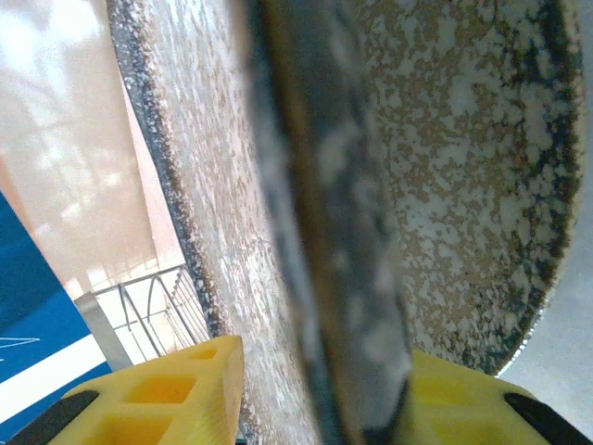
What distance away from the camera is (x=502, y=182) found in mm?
88

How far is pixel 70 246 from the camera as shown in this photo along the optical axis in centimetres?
44.3

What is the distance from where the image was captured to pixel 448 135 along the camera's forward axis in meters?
0.10

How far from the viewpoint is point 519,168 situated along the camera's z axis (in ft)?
0.27

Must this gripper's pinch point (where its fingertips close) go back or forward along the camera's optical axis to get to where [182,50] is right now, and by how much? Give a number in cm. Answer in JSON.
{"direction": "forward", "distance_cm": 8.9}

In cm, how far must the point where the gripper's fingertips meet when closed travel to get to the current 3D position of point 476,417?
4.6

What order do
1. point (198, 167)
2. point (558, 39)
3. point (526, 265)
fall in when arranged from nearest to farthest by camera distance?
point (558, 39) < point (526, 265) < point (198, 167)

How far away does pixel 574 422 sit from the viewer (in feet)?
0.38

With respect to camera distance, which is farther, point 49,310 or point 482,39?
point 49,310

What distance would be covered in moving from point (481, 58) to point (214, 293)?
0.22 metres

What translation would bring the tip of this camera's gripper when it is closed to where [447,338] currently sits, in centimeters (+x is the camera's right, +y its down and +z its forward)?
(5.1, 0.6, 2.9)

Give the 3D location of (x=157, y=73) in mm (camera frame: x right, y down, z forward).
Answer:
(-84, -91, 222)

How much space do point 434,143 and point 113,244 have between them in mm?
482

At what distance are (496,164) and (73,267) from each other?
515 mm

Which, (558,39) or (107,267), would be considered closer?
(558,39)

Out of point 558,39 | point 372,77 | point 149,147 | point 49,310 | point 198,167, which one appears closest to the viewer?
point 558,39

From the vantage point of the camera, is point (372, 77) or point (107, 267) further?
point (107, 267)

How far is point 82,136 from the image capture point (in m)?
0.35

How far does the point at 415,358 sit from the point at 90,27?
346mm

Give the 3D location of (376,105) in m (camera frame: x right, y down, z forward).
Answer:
(0.026, -0.037, 0.113)

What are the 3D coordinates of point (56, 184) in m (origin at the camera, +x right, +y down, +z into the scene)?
(-0.246, -0.040, 0.372)

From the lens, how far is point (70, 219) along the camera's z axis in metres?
0.41

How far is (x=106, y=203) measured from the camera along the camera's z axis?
43.3 cm

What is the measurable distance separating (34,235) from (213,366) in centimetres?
42.3

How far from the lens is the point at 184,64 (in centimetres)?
18.7

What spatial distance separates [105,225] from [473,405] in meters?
0.48

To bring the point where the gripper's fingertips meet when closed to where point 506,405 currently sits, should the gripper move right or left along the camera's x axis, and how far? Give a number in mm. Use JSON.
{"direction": "right", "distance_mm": 34}
